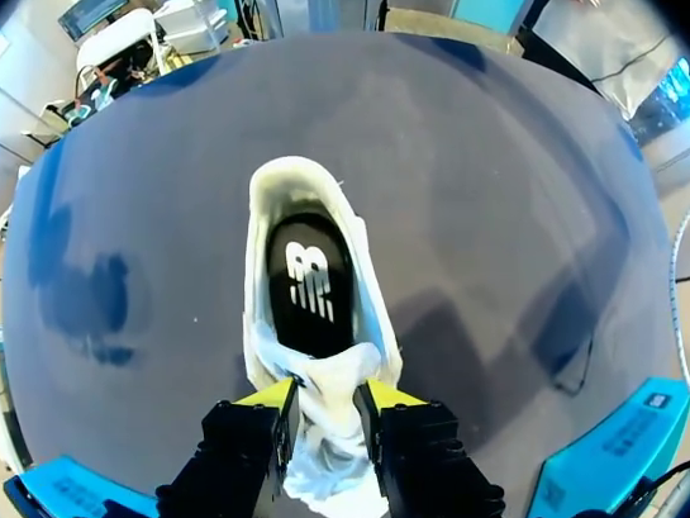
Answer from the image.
- What's the depth to the dark insole at pixel (309,285) (centimeters)?
- Somewhere near 19.1 cm.
- What's the depth to the tongue at pixel (331,454) (centimeters)?
- Somewhere near 12.5 cm.
- What's the depth to the spot at (361,166) (centimeters)?
- Somewhere near 25.6 cm.
- What's the depth to the spot at (456,322) (centimeters)?
- Somewhere near 22.9 cm.
- What's the depth to the spot at (438,391) (centimeters)?
- Somewhere near 21.6 cm.
- What's the depth to the spot at (486,283) (centimeters)?
- Somewhere near 23.6 cm.
- Determine whether the spot at (553,250) is positioned at a distance of less than 60 cm from the camera. Write 1 for yes and 0 for no.
- 1
